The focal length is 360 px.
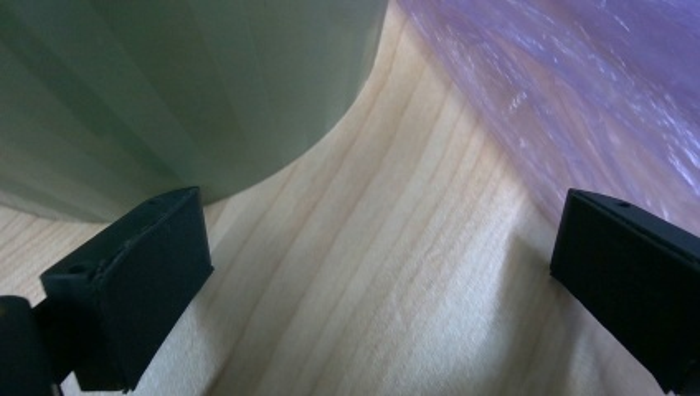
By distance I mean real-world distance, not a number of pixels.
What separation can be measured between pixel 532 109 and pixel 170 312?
0.394 ft

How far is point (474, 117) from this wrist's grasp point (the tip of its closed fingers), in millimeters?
46

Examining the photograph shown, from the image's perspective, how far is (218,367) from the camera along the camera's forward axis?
8.7 centimetres

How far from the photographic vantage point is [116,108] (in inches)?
2.44

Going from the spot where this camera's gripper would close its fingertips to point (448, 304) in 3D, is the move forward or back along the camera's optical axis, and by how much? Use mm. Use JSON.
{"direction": "back", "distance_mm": 20}

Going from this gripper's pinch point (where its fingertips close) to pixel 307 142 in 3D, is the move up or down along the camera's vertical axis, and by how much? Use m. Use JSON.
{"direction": "up", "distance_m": 0.024}

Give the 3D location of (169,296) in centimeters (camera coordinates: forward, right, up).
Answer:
(7.0, -3.6, -1.9)

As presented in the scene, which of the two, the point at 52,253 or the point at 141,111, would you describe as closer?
the point at 141,111

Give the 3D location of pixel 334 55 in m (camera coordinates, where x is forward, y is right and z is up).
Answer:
(0.089, -0.004, 0.036)

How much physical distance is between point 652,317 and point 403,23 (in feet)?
0.387

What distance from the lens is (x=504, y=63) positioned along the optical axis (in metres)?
0.128

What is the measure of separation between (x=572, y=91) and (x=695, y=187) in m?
0.046

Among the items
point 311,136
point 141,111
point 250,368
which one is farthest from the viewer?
point 311,136

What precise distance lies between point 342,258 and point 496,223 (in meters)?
0.045

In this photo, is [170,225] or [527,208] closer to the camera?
[170,225]

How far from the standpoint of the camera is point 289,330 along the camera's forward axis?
3.56 inches

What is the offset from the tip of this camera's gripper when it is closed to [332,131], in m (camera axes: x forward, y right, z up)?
(0.001, -0.015, 0.029)

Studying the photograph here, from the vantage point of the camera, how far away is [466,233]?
10.1cm

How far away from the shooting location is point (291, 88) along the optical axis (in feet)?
0.276

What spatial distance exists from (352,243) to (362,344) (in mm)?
26

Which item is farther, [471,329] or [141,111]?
[471,329]

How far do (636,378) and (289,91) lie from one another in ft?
0.347

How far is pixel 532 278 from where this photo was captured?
96mm

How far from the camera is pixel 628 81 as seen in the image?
125 millimetres

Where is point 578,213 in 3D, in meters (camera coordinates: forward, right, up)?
(0.077, 0.050, -0.003)

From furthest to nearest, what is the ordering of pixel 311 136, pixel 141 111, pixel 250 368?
1. pixel 311 136
2. pixel 250 368
3. pixel 141 111

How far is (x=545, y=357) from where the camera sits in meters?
0.088
